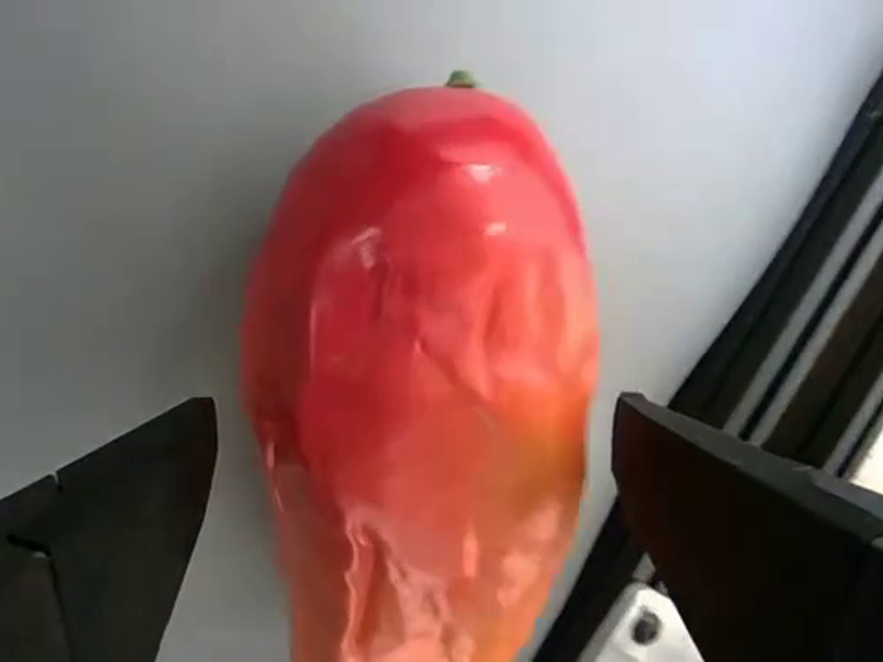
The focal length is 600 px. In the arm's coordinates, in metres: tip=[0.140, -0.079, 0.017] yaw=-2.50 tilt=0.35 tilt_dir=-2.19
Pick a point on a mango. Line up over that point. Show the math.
Mango: at (418, 350)
Spot straight below the gripper: (424, 430)
Offset right in the image ≈ -0.010 m
Offset up in the image ≈ 0.021 m
Image right, in the arm's axes = (cos(yaw), sin(yaw)) = (cos(-2.50), sin(-2.50)) = (-0.801, -0.598)
Image up, in the arm's axes = (-sin(yaw), cos(yaw)) = (0.598, -0.801)
Move = offset right × image right + offset up × image up = -0.010 × (-0.801, -0.598) + 0.021 × (0.598, -0.801) = (0.021, -0.011) m
New position = tip + move = (0.140, -0.079) + (0.021, -0.011) = (0.161, -0.090) m
Distance to move = √(0.021² + (-0.011)²) = 0.024 m
Lined up before the move (within 0.02 m)? 0.024 ≥ 0.02, so no
